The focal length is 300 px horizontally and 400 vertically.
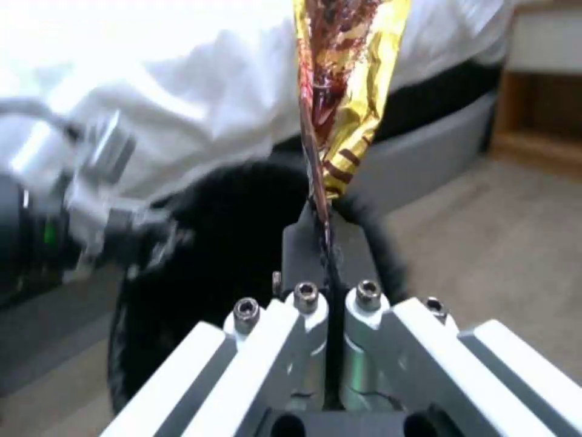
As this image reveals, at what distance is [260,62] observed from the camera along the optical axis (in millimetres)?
612

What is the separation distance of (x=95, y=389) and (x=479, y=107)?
4.460ft

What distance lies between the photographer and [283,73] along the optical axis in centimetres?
64.1

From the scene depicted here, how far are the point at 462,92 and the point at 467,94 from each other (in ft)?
0.120

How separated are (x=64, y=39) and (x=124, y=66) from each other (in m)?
0.084

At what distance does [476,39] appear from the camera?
950 millimetres

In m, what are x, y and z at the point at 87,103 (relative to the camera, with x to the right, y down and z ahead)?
(-0.329, -0.141, 0.474)

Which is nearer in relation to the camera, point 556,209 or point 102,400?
point 102,400

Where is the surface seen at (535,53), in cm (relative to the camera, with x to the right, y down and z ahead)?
(85.3, -43.5, 102.7)

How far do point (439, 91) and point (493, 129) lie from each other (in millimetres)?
387

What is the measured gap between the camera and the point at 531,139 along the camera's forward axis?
1.149m

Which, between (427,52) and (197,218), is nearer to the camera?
(197,218)

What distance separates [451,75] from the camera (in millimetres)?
1003

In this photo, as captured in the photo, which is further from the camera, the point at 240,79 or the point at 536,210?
the point at 536,210

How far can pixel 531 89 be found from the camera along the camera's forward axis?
1.198 metres

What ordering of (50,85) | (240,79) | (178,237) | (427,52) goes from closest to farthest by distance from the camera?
1. (178,237)
2. (50,85)
3. (240,79)
4. (427,52)

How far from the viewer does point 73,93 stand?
0.467 m

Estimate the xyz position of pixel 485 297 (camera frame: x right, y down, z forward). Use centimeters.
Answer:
(46.3, 13.8, 70.1)

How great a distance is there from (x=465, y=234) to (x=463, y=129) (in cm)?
33.2

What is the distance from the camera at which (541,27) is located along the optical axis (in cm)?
99.9

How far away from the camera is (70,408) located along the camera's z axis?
0.612 m

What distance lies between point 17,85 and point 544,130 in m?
1.606

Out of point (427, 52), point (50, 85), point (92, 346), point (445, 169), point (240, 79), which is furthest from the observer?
point (445, 169)
